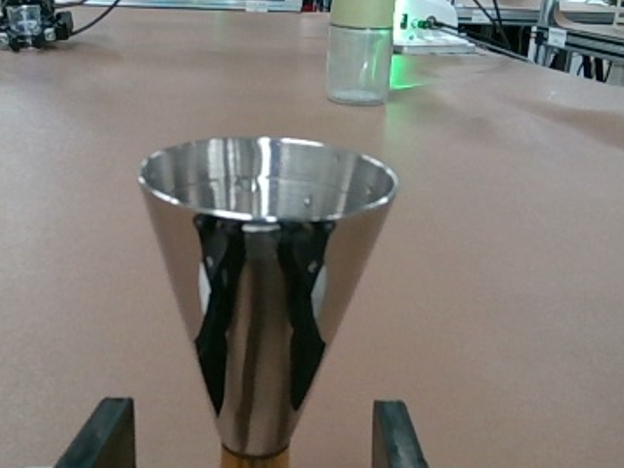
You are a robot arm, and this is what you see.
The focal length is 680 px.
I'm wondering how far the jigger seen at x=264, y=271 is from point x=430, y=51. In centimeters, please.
Roughly 113.7 cm
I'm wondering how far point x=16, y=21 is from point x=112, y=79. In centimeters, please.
Roughly 27.2 cm
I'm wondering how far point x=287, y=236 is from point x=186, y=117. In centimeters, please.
Roughly 55.6 cm
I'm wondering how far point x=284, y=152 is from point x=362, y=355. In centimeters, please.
Roughly 15.4 cm
